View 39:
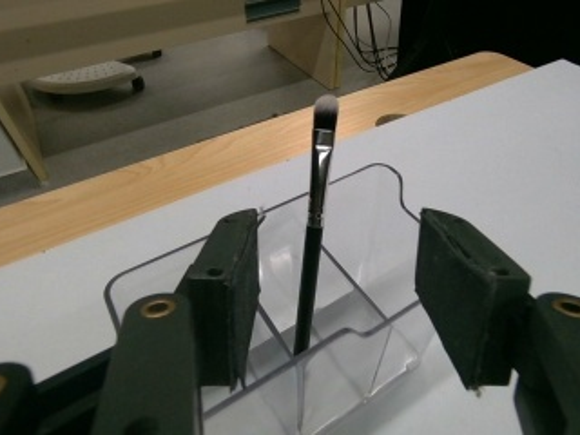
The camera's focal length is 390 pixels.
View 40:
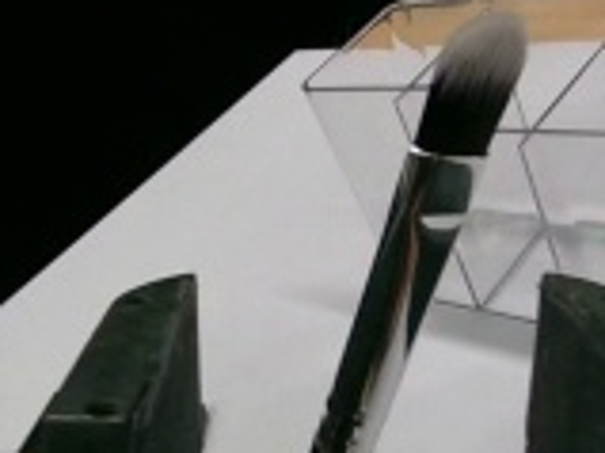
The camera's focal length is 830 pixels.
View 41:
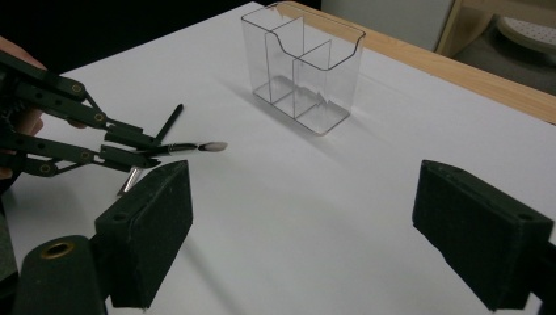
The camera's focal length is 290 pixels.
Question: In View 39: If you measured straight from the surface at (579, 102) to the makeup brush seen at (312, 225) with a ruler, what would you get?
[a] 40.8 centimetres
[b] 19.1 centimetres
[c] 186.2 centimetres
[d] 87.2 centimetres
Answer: a

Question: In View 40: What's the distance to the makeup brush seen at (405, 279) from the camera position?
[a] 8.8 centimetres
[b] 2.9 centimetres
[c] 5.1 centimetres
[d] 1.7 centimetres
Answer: a

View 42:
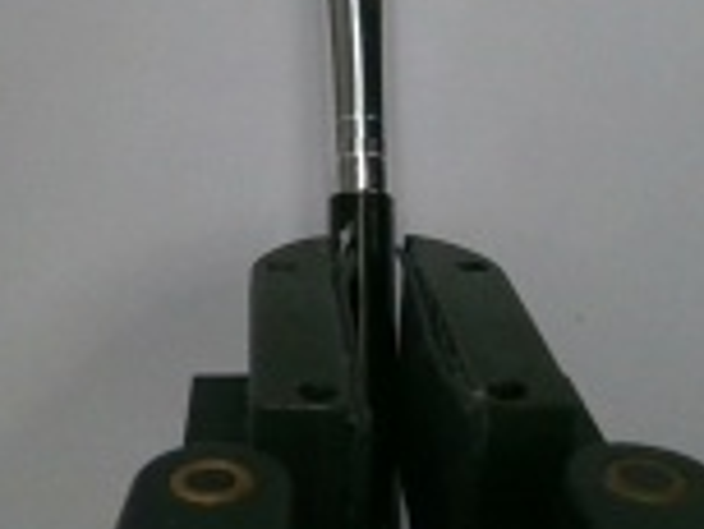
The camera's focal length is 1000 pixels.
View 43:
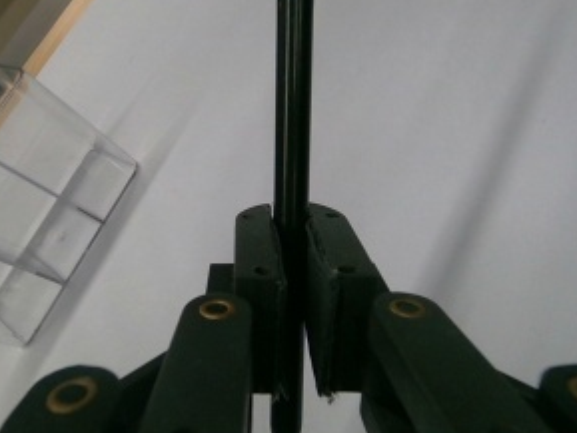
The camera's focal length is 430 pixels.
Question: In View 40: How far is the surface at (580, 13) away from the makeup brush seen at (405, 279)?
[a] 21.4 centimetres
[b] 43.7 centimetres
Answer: a

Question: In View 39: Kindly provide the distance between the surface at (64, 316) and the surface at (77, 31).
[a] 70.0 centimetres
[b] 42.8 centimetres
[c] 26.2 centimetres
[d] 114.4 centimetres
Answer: d

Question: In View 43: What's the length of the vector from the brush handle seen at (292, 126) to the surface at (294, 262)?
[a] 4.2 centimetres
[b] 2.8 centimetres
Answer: b

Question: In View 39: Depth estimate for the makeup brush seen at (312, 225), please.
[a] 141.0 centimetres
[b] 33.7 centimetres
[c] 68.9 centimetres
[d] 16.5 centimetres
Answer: d

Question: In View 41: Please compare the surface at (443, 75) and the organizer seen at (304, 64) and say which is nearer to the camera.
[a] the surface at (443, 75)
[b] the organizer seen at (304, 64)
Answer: b

